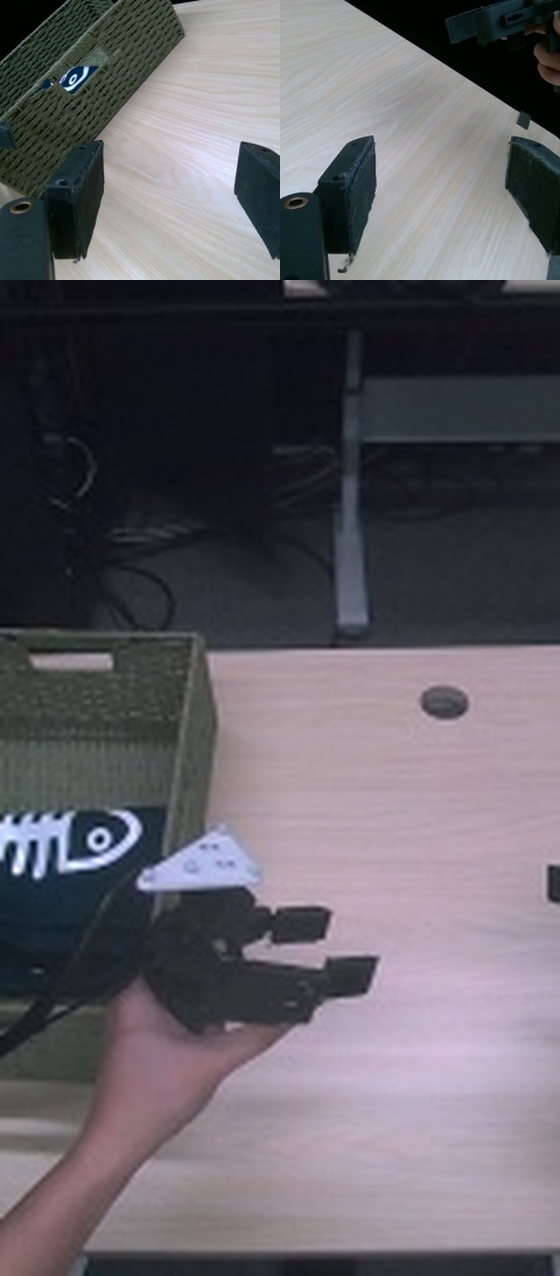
| the basket located at column 74, row 105 camera range | 36 centimetres |
| larger camera distance the cloth located at column 76, row 76 or the spot at pixel column 260, row 137 | The cloth located at column 76, row 76 |
| range to the spot at pixel column 127, row 82 | 41 centimetres |
| the spot at pixel column 118, row 27 depth estimate | 38 centimetres |
| closest between the spot at pixel column 221, row 257 and the spot at pixel column 4, row 64 | The spot at pixel column 221, row 257 |
| 3D dist the basket located at column 74, row 105 to the cloth located at column 76, row 76 | 8 centimetres |
| Euclidean the spot at pixel column 154, row 58–the spot at pixel column 70, row 262 | 33 centimetres |
| farther item, the spot at pixel column 70, row 262 vs the spot at pixel column 154, row 58 | The spot at pixel column 154, row 58 |
